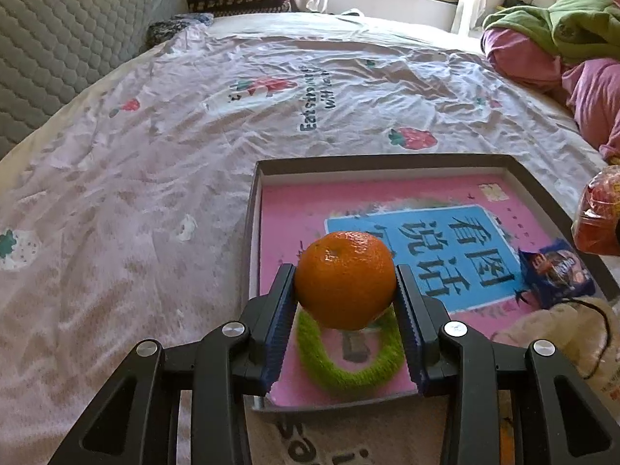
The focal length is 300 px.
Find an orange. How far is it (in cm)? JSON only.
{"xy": [345, 274], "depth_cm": 10.2}
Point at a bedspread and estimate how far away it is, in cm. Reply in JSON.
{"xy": [103, 237], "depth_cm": 20.6}
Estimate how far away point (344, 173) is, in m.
0.310
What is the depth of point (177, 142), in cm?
32.9
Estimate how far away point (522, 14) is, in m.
0.781
